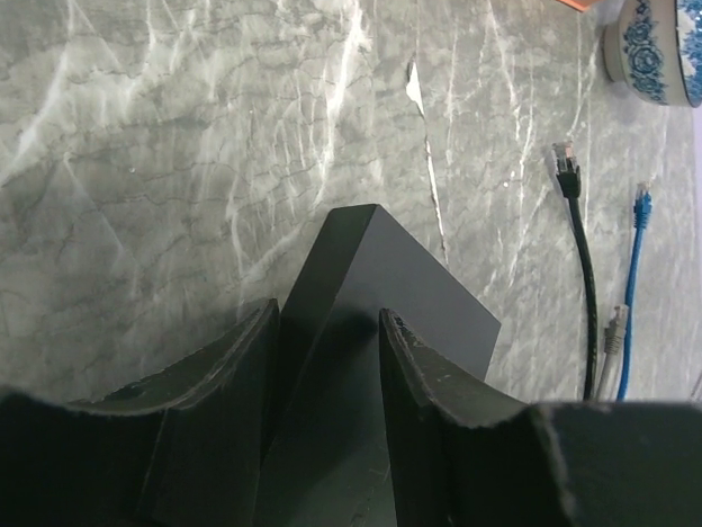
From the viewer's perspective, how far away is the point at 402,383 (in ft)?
0.291

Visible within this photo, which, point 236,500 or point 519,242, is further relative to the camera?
point 519,242

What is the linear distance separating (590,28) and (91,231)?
0.390 metres

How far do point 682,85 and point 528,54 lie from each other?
139 mm

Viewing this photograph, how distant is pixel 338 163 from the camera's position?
174mm

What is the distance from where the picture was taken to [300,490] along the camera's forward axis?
0.133 meters

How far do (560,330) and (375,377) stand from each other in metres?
0.215

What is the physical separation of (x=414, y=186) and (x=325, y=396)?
0.109 meters

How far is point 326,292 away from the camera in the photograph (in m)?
0.145

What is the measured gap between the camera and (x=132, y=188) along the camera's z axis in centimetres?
12.3

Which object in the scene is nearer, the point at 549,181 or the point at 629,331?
the point at 549,181

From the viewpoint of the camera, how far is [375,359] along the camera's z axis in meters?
0.154

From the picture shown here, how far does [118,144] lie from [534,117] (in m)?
0.254

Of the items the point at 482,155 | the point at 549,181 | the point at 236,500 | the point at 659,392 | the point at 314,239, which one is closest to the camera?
the point at 236,500

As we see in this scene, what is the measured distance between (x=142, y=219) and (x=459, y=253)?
0.157m

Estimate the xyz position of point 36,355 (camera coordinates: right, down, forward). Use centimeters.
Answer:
(-7.9, 2.3, 10.8)

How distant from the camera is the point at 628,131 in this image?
41.3cm

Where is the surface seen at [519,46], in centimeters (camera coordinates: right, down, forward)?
(10.4, -13.4, 27.1)

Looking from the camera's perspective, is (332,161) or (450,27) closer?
(332,161)

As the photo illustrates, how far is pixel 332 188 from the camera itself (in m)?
0.172

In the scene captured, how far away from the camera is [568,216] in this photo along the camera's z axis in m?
0.322

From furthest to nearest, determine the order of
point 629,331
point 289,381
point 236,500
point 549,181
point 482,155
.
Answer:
1. point 629,331
2. point 549,181
3. point 482,155
4. point 289,381
5. point 236,500

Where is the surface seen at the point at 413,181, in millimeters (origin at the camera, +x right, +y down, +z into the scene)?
(29, -38, 204)
